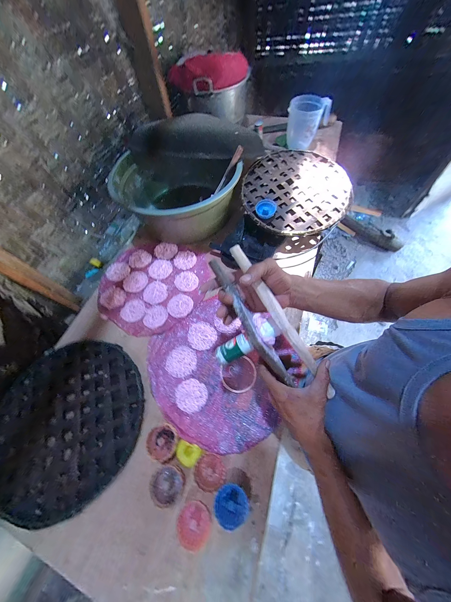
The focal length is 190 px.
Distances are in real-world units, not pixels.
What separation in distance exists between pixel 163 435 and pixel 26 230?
2.178 ft

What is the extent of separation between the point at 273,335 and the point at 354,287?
0.186 metres

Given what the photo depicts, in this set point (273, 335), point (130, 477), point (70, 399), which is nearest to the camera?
point (273, 335)

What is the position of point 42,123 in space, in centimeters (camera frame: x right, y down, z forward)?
(-48.3, -46.7, 51.2)

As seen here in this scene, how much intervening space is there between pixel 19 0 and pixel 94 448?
96.1 cm

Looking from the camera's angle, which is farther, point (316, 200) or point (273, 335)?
point (316, 200)

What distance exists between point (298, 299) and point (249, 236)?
362 mm

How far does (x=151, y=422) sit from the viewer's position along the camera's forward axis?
44.6 centimetres

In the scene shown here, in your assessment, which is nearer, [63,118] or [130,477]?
[130,477]

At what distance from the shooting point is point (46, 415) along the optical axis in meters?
0.457

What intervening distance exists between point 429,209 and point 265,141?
1.397 m

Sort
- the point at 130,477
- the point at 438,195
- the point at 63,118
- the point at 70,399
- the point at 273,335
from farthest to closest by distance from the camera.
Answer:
the point at 438,195 > the point at 63,118 > the point at 70,399 > the point at 130,477 > the point at 273,335

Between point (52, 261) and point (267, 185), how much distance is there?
0.741 metres

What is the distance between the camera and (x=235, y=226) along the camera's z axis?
67.1cm

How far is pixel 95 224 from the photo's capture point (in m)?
0.732

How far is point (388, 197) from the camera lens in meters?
1.530

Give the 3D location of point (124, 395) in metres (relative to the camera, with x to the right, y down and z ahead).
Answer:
(-0.242, 0.226, 0.466)

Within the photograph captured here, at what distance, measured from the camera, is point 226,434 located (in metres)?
0.420

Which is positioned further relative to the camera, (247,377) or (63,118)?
(63,118)

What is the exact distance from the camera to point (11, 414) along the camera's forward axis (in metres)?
0.467

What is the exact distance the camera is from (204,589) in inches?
12.73

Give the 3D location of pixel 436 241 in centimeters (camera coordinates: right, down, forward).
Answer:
(144.2, -41.0, 133.0)

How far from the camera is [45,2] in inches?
17.40
